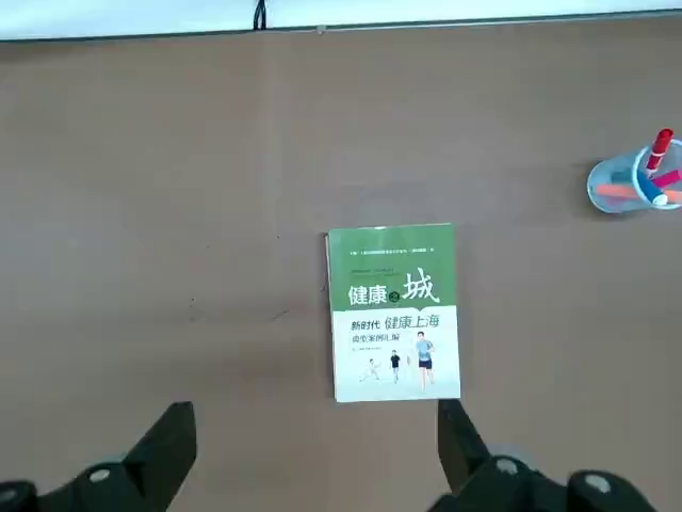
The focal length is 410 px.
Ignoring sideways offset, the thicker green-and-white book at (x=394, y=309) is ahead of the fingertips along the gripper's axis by 16.2 inches.
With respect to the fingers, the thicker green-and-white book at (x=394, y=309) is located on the right.
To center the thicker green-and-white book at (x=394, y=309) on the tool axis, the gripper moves 3.1 inches to the right and 2.6 inches down.
